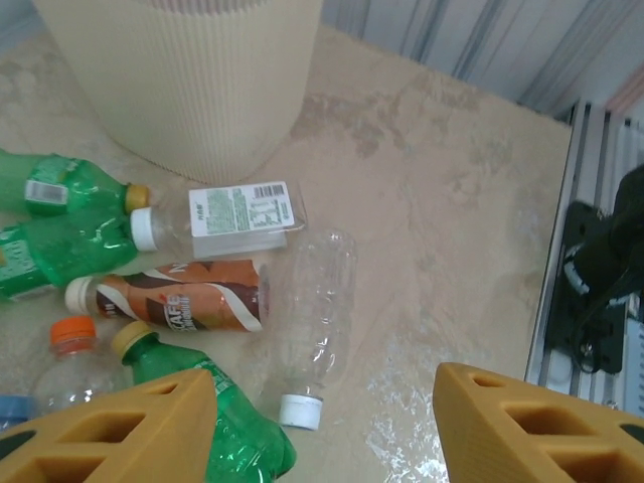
Query: Before grasping, the arm should get the brown-labelled bottle at <182, 296> into the image centre. Should the camera yaw right or left?
Result: Left.
Query: Sweeping your gaze down the frame from its upper edge, which would you notice first, the green bottle at <236, 428> or the brown-labelled bottle at <182, 296>?
Result: The brown-labelled bottle.
